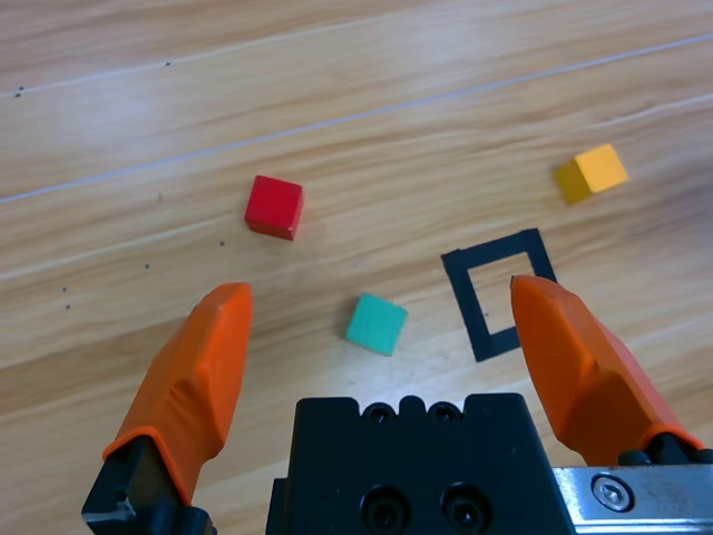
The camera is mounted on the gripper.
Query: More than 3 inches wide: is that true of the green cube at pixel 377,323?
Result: No
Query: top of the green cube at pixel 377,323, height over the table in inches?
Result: 1.6
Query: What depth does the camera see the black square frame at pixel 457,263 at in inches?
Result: 16.2
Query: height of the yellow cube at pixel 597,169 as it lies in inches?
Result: 1.5
